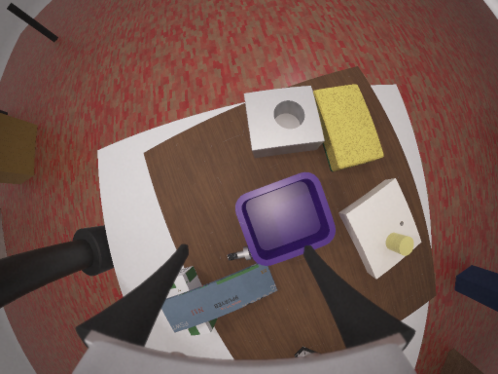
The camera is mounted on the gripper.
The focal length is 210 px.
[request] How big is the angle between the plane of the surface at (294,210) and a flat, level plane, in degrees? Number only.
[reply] 0
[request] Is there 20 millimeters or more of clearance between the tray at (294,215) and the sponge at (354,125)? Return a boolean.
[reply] True
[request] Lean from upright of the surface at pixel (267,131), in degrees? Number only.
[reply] 90
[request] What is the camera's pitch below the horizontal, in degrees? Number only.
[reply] 84
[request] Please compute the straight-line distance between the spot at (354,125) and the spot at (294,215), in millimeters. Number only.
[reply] 141
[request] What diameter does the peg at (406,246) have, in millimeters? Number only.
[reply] 24
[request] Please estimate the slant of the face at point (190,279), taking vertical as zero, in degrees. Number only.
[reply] 1
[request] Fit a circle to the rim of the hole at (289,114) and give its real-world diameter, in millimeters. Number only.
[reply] 37
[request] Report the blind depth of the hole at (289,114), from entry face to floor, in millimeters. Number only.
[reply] 41
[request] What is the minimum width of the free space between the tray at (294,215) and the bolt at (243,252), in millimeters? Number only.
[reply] 6
